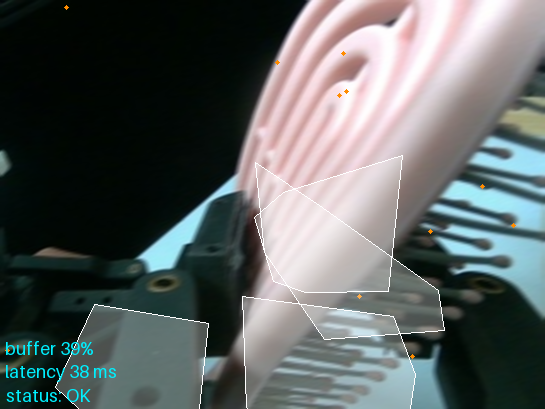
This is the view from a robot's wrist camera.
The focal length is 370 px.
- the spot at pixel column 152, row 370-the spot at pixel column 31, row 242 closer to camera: spot at pixel column 152, row 370
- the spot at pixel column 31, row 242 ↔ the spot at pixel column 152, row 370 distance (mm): 1095
